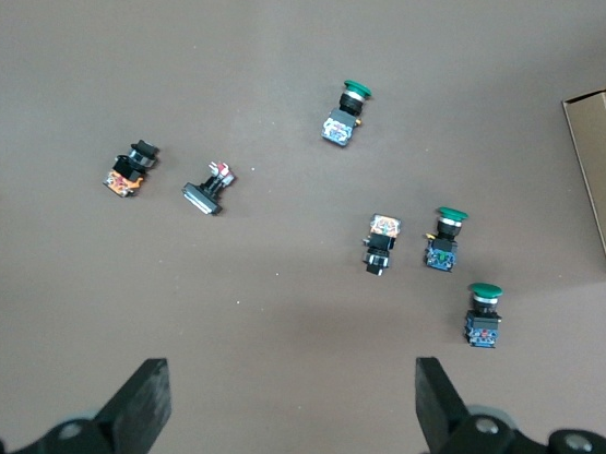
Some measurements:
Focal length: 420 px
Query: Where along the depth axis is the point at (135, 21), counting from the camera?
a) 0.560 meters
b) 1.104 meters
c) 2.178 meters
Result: a) 0.560 meters
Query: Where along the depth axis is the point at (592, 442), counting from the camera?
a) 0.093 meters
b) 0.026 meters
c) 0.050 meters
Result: a) 0.093 meters
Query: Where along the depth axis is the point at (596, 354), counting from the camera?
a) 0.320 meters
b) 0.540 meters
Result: b) 0.540 meters
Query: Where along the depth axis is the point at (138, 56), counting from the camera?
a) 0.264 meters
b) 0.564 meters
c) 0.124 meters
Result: b) 0.564 meters
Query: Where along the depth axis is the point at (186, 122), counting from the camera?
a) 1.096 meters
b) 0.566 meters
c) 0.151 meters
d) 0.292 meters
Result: b) 0.566 meters
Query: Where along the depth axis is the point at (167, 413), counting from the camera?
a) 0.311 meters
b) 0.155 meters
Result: b) 0.155 meters
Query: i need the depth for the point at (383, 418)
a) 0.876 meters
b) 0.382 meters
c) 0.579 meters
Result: c) 0.579 meters
